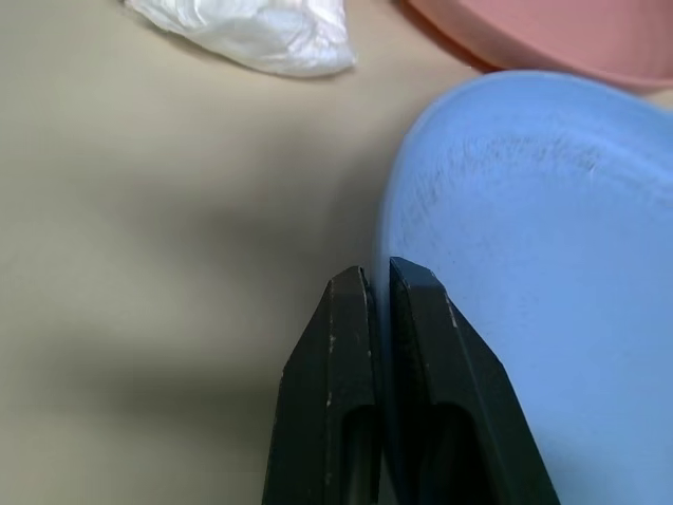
Depth to the spot at (490, 316), please. [mm] Tell me briefly. 119 millimetres or so.
What's the extra depth of the spot at (335, 30) beyond the spot at (174, 293), in mm? Answer in a sentence. Depth difference is 32 millimetres.
Does the light blue plate at (547, 263) lie beyond 70 millimetres of the camera? Answer yes or no. Yes
How far back from the lens is the spot at (375, 22), in mm? Tell me briefly. About 180 millimetres from the camera.
What is the depth value of the spot at (292, 26), in mm? Tell me briefly. 133 millimetres, roughly.
Depth of the spot at (479, 245) from the viewer, in mm? Tell me briefly. 130 millimetres from the camera.
